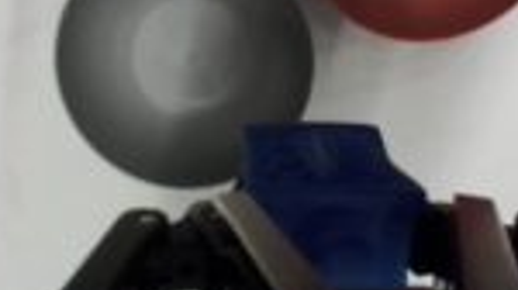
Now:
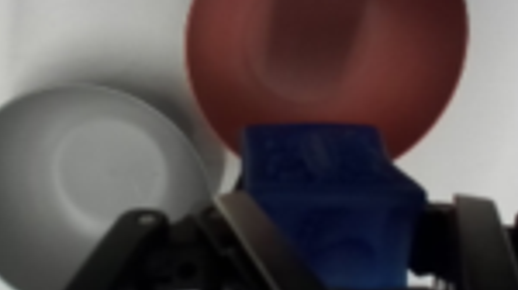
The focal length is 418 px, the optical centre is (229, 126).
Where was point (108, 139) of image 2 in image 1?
[191, 21]
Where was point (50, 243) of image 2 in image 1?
[130, 125]
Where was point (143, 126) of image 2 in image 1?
[227, 5]
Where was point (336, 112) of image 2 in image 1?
out of view
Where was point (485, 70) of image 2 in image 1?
out of view
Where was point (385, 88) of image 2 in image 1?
out of view
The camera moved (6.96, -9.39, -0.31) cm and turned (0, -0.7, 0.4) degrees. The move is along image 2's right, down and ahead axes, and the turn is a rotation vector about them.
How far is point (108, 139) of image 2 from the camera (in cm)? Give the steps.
In image 1: (191, 21)
Lens distortion: small
Without the rotation = (191, 21) rotated by (0, 0.7, -0.4) degrees = (195, 21)
Shift in y = 21 - 139 = -118 px
Pixels from centre = 21 - 126 = -105 px
Depth = (focal length * move down - pixels from centre * move ahead) / shift = (418 * (-9.39) - (-105) * (-0.31)) / (-118) = (-3925.02 - 32.55) / (-118) = -3957.57 / (-118) = 33.5 cm
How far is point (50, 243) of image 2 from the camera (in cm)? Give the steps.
In image 1: (130, 125)
Lens distortion: small
Without the rotation = (130, 125) rotated by (0, 0.7, -0.4) degrees = (135, 126)
Shift in y = 126 - 243 = -117 px
Pixels from centre = 126 - 126 = 0 px
Depth = (focal length * move down - pixels from centre * move ahead) / shift = (418 * (-9.39) - 0 * (-0.31)) / (-117) = (-3925.02 - 0) / (-117) = -3925.02 / (-117) = 33.5 cm
